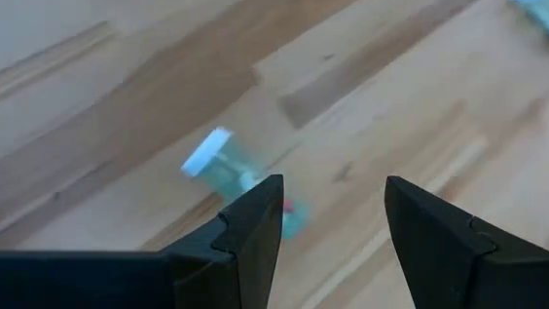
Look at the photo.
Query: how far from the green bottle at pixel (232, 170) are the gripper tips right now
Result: About 3.5in.
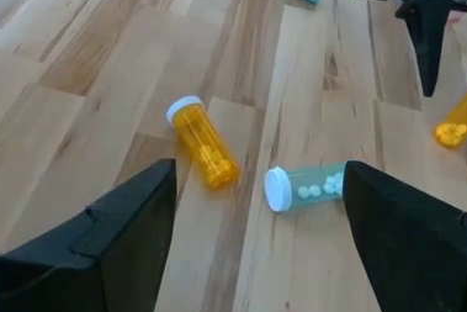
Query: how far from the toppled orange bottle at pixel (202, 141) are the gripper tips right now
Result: About 6.4in.
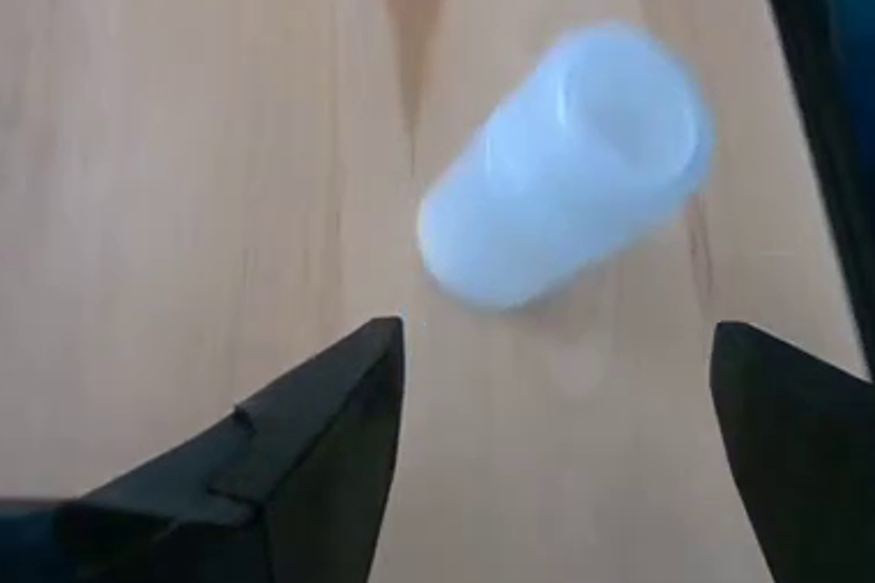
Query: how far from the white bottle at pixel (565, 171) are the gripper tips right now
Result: About 1.1in.
